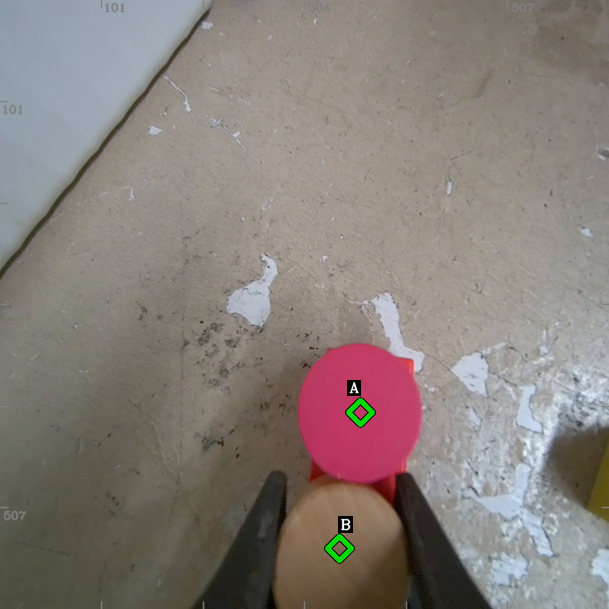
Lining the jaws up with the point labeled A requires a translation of 0.6 centimeters right and 3.0 centimeters up.
